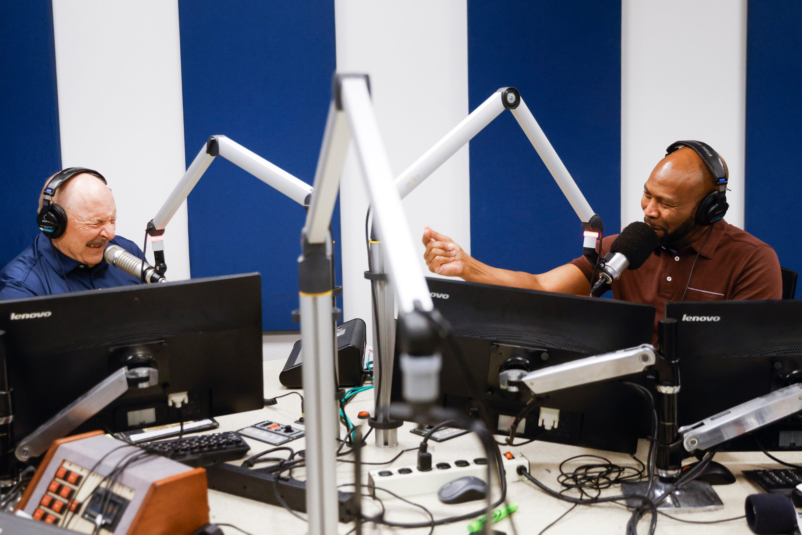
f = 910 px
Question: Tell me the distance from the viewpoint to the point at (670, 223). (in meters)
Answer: About 2.53m from the camera.

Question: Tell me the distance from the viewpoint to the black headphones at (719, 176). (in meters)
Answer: About 2.38m from the camera.

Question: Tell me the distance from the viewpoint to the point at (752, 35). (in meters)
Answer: About 3.44m from the camera.

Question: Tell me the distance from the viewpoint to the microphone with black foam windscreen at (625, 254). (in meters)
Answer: About 2.11m from the camera.

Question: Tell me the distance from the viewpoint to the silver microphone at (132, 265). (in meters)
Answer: About 2.17m from the camera.

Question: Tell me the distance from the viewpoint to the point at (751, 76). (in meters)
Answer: About 3.46m from the camera.

